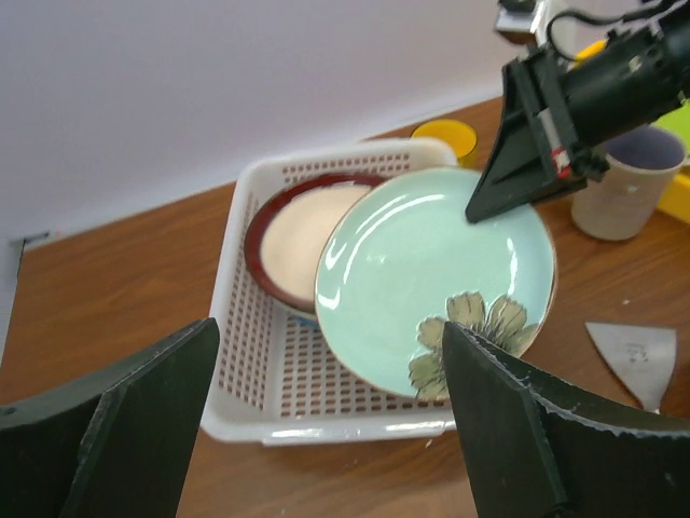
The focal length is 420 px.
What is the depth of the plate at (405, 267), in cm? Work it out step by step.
Physical size: about 19.0 cm
Edge pixels: (338, 225), (530, 345)
Apparent size = sqrt((530 - 338)^2 + (345 - 225)^2) = 226 px
Depth = focal length * physical size / apparent size = 420 * 19.0 / 226 = 35.3 cm
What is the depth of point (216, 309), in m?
0.403
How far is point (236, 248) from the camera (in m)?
0.456
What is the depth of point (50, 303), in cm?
57.1
